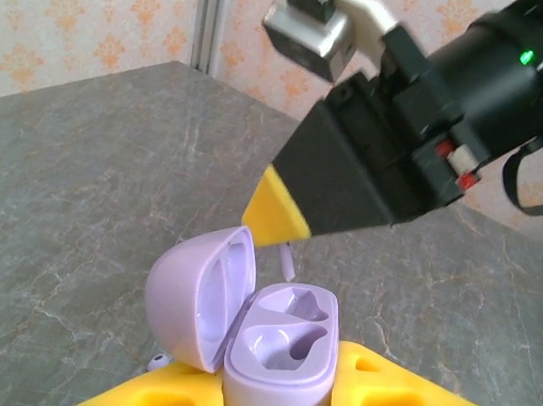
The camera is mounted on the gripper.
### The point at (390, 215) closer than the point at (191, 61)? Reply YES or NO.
YES

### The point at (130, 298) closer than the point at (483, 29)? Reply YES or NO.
NO

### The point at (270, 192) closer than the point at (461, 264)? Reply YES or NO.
YES

